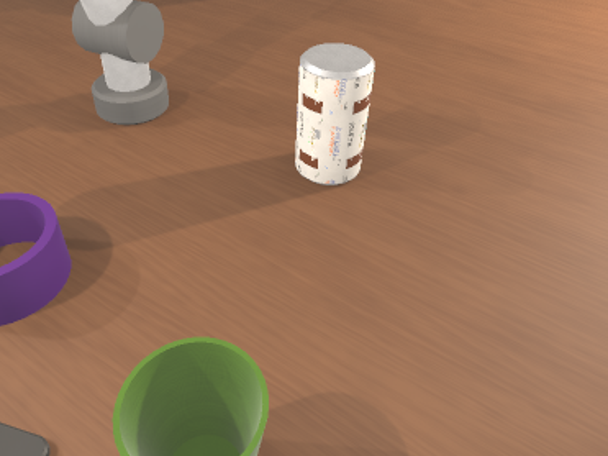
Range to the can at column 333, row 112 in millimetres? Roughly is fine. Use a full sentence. The distance between the lens and the can at column 333, row 112 is 434 millimetres.
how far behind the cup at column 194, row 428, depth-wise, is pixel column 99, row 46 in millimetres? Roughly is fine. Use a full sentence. The front-to-back separation from the cup at column 194, row 428 back to pixel column 99, row 46 is 188 millimetres.
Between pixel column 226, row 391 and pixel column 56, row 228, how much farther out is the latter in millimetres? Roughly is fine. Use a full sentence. Measured from the camera, pixel column 56, row 228 sits behind pixel column 226, row 391 by 83 millimetres.
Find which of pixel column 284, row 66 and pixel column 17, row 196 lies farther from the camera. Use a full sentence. Depth comparison of pixel column 284, row 66 and pixel column 17, row 196: the farther is pixel column 284, row 66.
